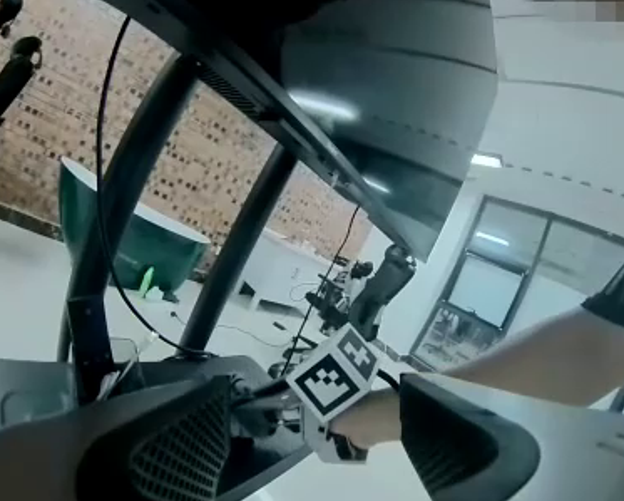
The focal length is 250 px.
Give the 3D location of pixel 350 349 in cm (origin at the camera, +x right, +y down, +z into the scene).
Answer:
(4.1, 10.6, 25.7)

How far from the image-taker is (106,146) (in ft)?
5.43

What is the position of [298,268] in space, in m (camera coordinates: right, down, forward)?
(-0.150, 0.205, 2.808)

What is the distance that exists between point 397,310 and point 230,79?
3.60m

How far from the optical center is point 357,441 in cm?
23.9

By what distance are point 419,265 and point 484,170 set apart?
66.16 inches

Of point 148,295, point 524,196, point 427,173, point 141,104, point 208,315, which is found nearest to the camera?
point 141,104

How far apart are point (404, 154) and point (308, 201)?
8.752ft

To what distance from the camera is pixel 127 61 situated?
4.895ft

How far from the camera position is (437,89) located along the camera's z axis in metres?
0.39

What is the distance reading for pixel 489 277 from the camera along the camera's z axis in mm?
2952

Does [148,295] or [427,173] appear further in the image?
[148,295]

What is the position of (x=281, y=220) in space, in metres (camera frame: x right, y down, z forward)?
(-0.344, -0.345, 2.861)

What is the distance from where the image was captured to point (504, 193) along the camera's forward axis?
3.00m

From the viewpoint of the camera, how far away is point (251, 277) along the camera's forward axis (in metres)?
2.65

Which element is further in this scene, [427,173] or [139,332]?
[139,332]

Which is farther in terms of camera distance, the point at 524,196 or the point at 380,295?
the point at 524,196

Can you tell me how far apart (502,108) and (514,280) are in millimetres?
2104

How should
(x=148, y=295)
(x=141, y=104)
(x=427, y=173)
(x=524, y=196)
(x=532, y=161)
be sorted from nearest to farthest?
1. (x=141, y=104)
2. (x=427, y=173)
3. (x=148, y=295)
4. (x=532, y=161)
5. (x=524, y=196)

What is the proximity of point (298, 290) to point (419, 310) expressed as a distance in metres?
1.68

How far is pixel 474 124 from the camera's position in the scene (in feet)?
2.04

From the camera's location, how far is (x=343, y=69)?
0.761 feet

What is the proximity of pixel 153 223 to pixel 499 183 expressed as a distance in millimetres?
4047
